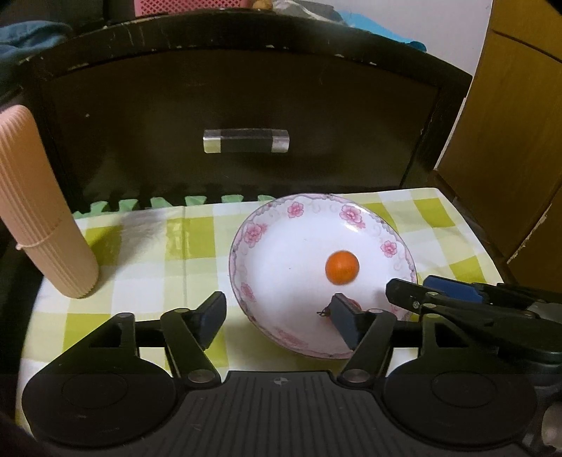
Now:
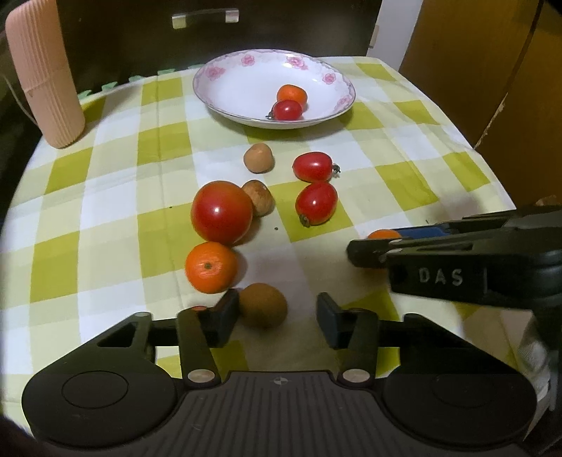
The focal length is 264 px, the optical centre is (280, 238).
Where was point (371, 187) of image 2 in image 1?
hidden
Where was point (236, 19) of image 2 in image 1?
[285, 148]
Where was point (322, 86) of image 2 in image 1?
[380, 259]
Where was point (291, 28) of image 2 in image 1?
[348, 158]
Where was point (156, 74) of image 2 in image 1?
[183, 203]
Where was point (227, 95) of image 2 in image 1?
[270, 273]
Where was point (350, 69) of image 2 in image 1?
[407, 211]
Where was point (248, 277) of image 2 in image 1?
out of view
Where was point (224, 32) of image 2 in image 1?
[266, 157]
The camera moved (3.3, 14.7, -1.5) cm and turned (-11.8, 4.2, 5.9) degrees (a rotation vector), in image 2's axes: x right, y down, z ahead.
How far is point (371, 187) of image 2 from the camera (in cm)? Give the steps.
Match in image 1: hidden, so can't triangulate
Estimated depth ≈ 23.2 cm
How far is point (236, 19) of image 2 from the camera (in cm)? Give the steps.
Match in image 1: (285, 148)
Lens distortion: too large to triangulate
Estimated depth ≈ 26.0 cm
